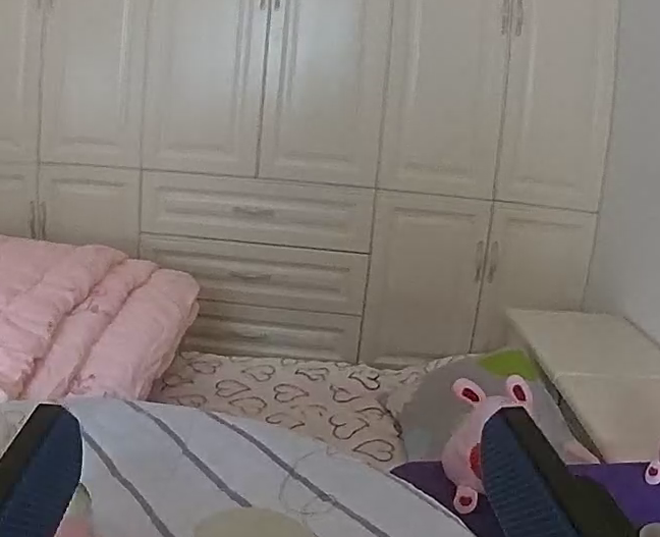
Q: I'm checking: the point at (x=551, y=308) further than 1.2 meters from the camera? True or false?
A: True
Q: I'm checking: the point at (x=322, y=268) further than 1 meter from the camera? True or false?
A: True
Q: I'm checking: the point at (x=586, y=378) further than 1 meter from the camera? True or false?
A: True
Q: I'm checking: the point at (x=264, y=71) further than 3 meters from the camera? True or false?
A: False
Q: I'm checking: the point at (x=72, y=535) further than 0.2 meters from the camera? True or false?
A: True
